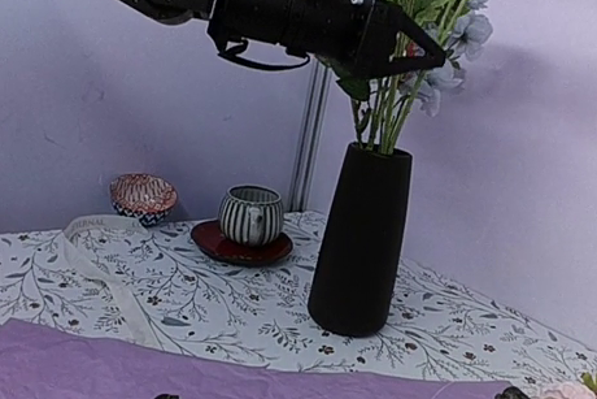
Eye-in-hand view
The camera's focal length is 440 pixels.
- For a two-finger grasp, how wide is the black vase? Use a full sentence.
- The estimated width of the black vase is 83 mm.
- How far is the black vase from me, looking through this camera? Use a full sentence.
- From the lens, the black vase is about 477 mm away.
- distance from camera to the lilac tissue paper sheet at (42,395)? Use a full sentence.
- The lilac tissue paper sheet has a depth from the camera of 285 mm.
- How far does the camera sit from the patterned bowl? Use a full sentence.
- In this image, the depth of the patterned bowl is roughly 683 mm.
